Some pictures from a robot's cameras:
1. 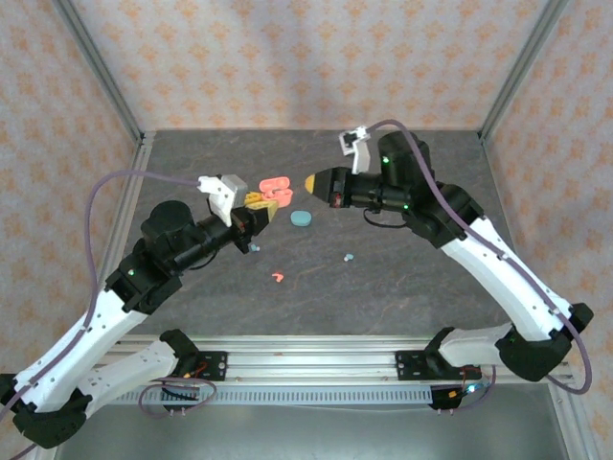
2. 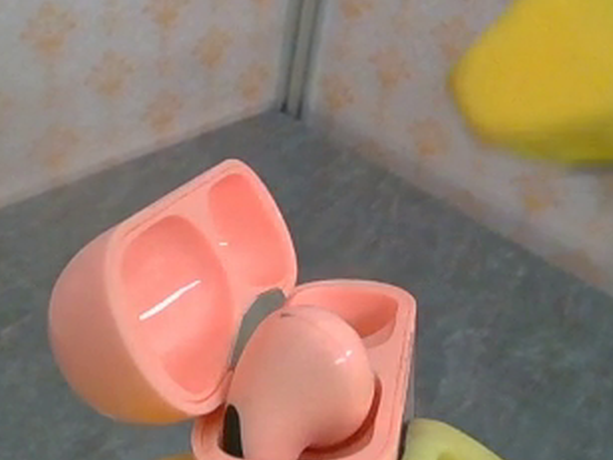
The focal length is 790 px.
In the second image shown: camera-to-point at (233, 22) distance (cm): 89.4
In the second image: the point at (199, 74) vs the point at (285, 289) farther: point at (199, 74)
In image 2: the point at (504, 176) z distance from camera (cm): 87.3
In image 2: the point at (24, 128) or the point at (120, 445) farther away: point at (24, 128)
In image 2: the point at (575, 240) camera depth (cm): 84.4
